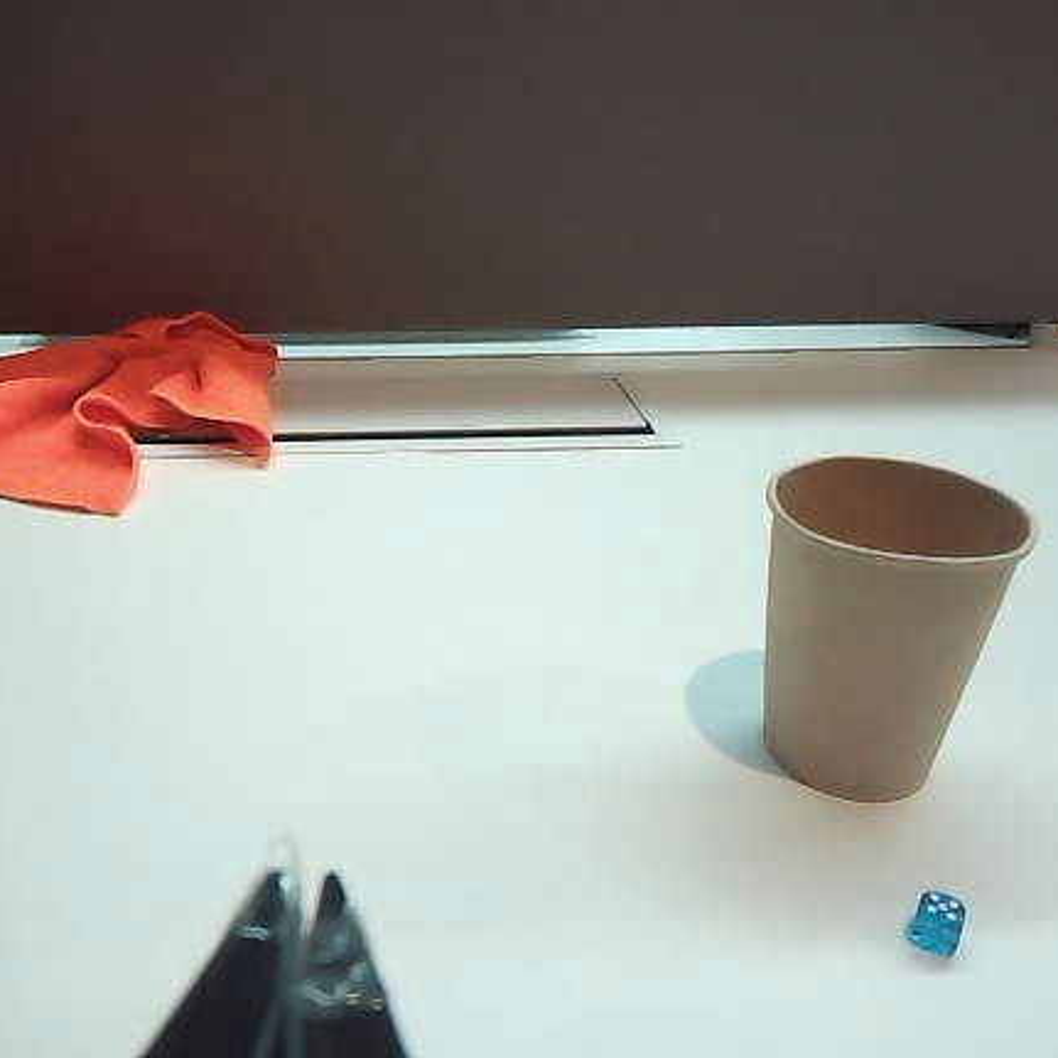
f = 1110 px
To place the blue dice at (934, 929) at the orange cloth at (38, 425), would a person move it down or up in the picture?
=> up
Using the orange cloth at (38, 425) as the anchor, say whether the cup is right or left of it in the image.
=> right
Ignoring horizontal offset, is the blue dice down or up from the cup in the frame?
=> down
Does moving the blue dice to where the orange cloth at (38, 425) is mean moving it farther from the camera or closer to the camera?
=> farther
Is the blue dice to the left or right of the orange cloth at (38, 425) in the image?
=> right
